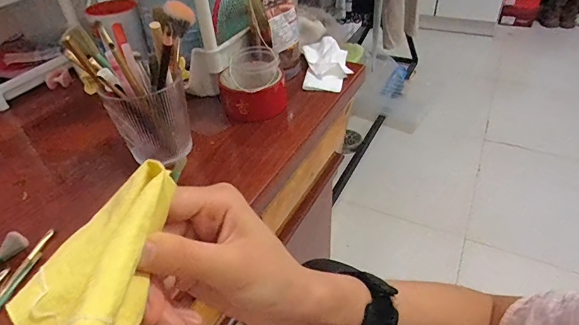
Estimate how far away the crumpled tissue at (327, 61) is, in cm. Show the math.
Edges: (327, 36), (327, 91)
Real size ~ 8.9 cm
Size in pixels = 91 - 36 = 55 px
Focal length ~ 380 px
Distance = focal length * real size / size in pixels = 380 * 8.9 / 55 = 61.5 cm
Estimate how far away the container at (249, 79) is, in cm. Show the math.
Edges: (253, 46), (253, 122)
Real size ~ 10.4 cm
Size in pixels = 122 - 46 = 76 px
Distance = focal length * real size / size in pixels = 380 * 10.4 / 76 = 52.0 cm
